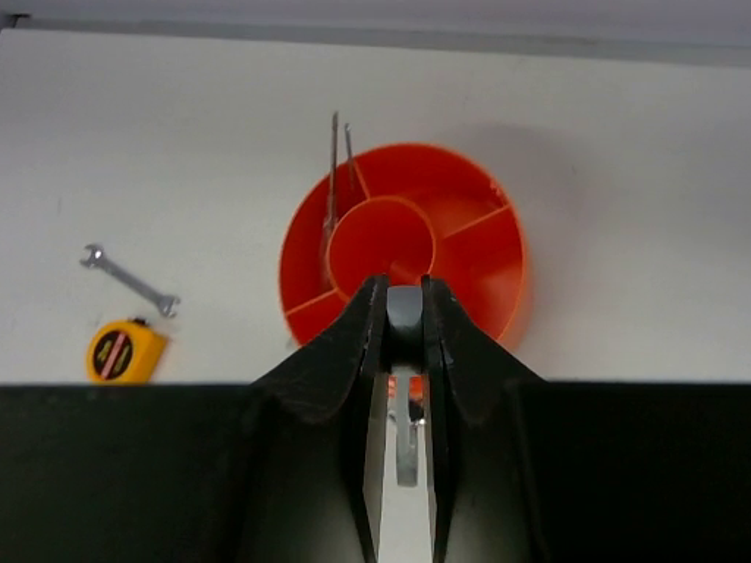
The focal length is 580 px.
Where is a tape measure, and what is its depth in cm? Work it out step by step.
Location: (126, 349)
Edges: (88, 351), (162, 351)
Size in pixels = 162 - 88 = 74 px
Physical size ≈ 6.1 cm
Depth = focal length · physical size / size in pixels = 580 · 6.1 / 74 = 47.8 cm
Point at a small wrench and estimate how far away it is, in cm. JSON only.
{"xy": [97, 258], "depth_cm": 51.5}
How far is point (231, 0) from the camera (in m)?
0.528
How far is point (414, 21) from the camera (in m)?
0.489
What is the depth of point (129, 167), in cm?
53.9
